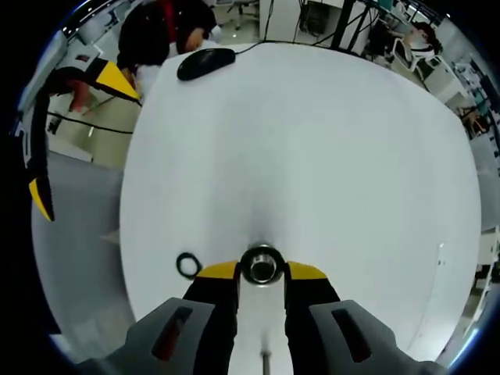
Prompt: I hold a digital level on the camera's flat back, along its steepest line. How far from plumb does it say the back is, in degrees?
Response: 78 deg

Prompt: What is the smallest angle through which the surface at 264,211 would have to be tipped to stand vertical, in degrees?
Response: 90 deg

